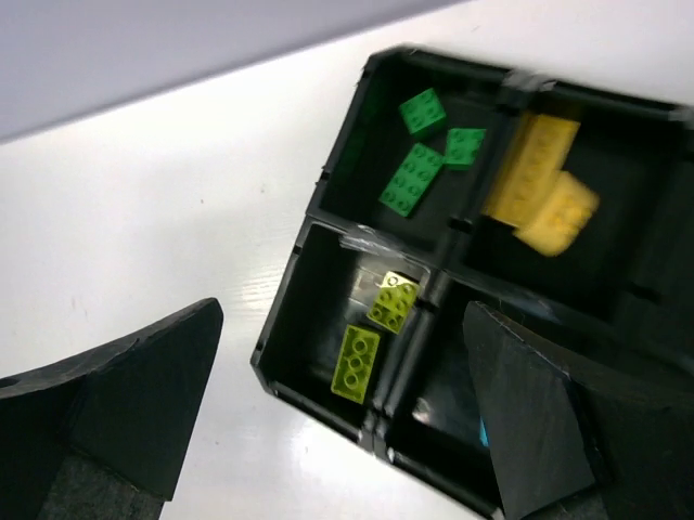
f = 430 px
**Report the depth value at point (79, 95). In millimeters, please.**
513 millimeters

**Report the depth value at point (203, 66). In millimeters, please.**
469 millimeters

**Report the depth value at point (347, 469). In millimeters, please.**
407 millimeters

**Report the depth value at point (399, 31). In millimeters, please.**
412 millimeters

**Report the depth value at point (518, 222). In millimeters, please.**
348 millimeters

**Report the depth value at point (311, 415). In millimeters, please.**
386 millimeters

